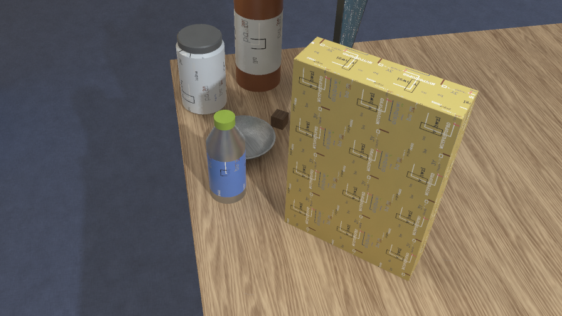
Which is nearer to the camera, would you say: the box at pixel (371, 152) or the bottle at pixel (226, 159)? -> The box
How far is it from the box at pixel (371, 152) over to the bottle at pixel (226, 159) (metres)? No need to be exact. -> 0.23 m
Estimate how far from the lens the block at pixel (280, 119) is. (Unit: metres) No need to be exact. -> 0.98 m
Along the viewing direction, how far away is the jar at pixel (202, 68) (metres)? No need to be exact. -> 0.94 m
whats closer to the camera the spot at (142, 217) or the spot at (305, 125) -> The spot at (305, 125)
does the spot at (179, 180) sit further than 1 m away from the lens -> Yes
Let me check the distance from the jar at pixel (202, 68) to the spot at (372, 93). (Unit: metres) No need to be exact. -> 0.41 m
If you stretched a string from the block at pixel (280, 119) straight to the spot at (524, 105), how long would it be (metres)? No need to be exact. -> 0.48 m
